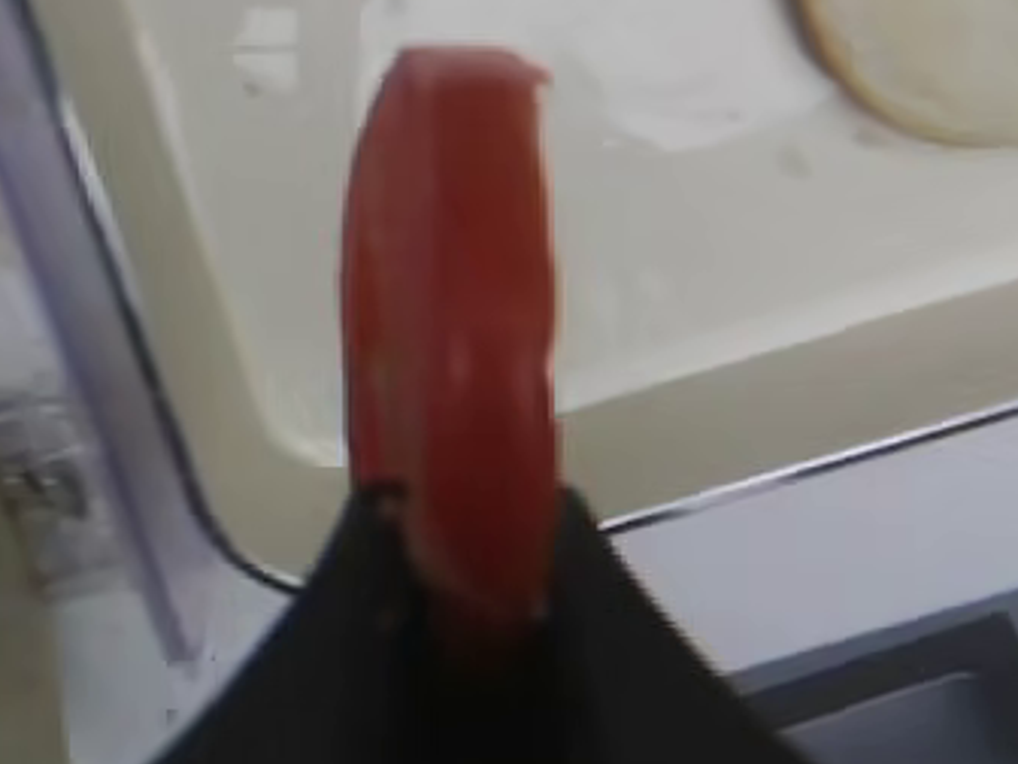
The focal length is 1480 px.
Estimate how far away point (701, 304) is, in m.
0.26
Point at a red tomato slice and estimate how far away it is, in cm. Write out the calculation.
Location: (446, 216)
Opposite edges: (443, 49), (454, 604)
Size in pixels = √((454 − 443)² + (604 − 49)²) = 555 px
Real size ≈ 3.7 cm
Distance from the camera = focal length × real size / size in pixels = 1480 × 3.7 / 555 = 9.9 cm
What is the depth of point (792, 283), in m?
0.26
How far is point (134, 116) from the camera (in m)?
0.23
